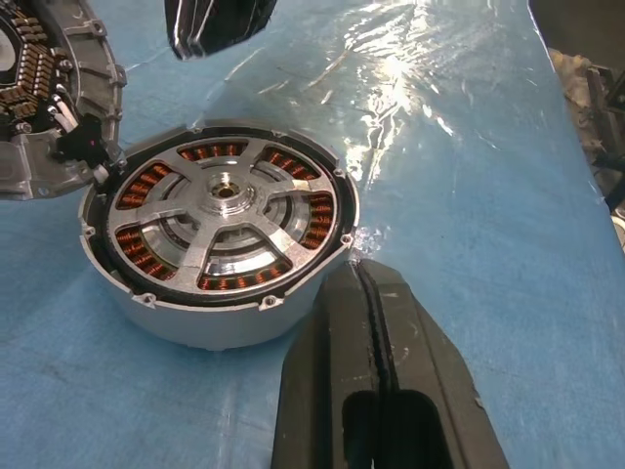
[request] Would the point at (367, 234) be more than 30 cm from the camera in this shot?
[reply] no
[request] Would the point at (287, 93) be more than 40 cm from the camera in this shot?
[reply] no
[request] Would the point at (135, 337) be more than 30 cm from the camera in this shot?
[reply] no
